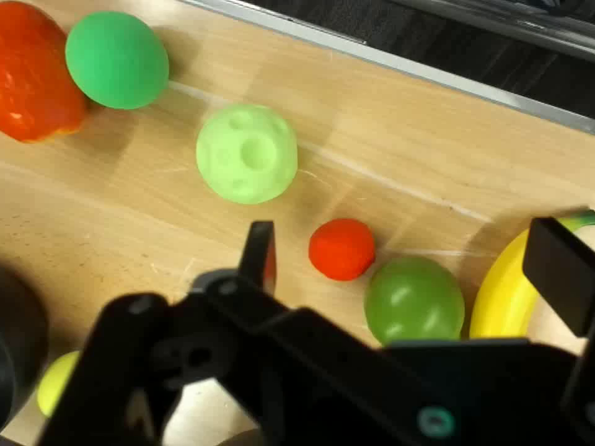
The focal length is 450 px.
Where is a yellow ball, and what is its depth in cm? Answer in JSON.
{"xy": [47, 386], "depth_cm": 36.9}
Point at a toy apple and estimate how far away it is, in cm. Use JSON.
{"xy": [2, 42], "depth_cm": 26.8}
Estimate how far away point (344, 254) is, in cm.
29.4
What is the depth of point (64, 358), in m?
0.38
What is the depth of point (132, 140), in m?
0.35
